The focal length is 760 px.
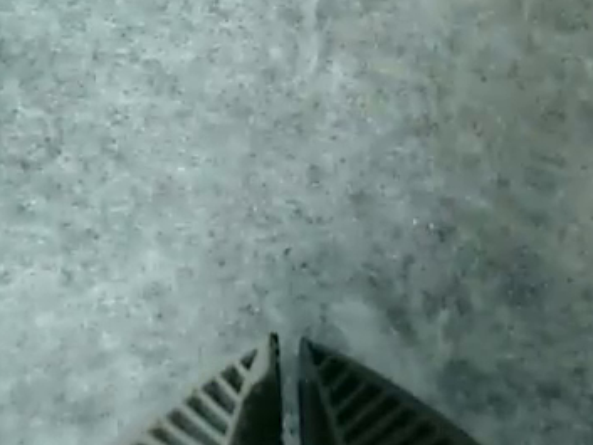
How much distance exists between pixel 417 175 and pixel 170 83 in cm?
4.7

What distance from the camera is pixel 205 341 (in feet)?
0.426

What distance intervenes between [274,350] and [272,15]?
2.36 inches

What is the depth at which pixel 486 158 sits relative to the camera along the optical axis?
0.130 metres

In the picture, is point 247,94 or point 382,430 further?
point 247,94

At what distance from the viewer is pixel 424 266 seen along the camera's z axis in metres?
0.128

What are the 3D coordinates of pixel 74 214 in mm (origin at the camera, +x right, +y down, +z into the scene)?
(-38, -1, 136)

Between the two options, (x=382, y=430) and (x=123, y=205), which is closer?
(x=382, y=430)

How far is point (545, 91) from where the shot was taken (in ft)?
0.430

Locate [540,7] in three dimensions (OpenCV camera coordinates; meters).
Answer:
(0.044, -0.039, 0.133)

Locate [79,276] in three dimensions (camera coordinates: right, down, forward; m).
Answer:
(-0.037, 0.009, 0.134)

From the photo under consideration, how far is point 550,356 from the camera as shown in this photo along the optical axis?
0.124 meters

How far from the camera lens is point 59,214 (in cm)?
13.6

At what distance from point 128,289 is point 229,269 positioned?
0.057 feet

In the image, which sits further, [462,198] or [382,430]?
[462,198]

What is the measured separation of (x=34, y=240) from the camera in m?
0.136

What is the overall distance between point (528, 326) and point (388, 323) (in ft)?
0.077

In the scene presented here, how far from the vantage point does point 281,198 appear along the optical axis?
0.435ft

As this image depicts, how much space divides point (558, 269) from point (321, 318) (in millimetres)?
41

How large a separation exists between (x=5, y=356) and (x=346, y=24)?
8.2 cm

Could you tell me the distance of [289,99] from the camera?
0.444 ft
